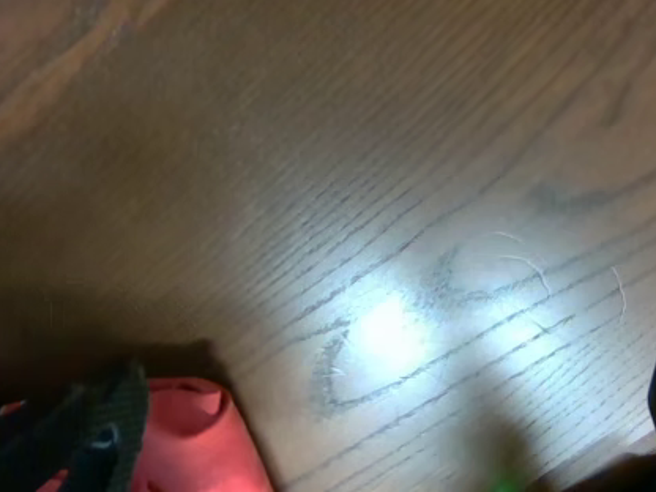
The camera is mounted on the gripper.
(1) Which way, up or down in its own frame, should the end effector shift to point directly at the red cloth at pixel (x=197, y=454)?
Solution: down
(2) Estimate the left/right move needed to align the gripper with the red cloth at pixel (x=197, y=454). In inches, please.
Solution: 4.0 in left
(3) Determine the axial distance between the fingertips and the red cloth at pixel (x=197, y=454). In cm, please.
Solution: 11.3 cm
